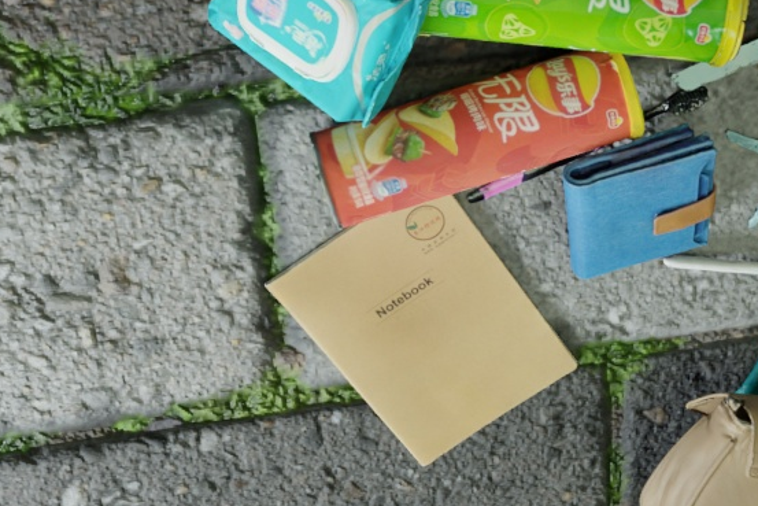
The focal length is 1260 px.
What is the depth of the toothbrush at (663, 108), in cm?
89.5
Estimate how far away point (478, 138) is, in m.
0.807
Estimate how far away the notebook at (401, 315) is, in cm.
93.2
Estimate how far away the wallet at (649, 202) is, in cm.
88.1
